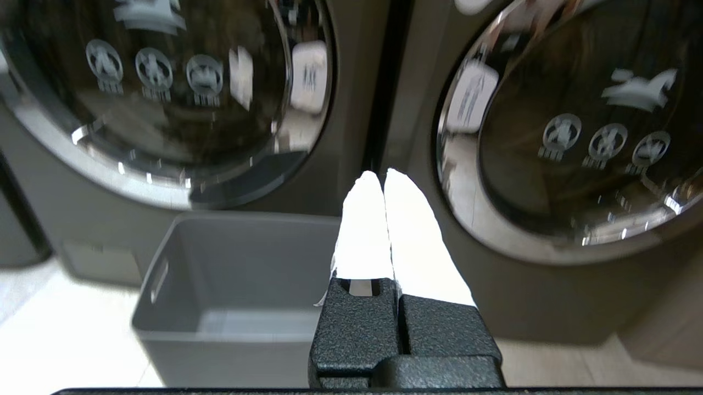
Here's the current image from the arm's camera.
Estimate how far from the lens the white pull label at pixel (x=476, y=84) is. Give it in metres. approx. 0.516 m
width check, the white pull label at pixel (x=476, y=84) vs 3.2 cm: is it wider yes
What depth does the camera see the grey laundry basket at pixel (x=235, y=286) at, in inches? approx. 31.8 in
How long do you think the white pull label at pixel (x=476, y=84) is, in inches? approx. 4.1 in
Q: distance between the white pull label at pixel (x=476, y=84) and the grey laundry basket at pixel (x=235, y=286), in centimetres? approx. 64.8 cm
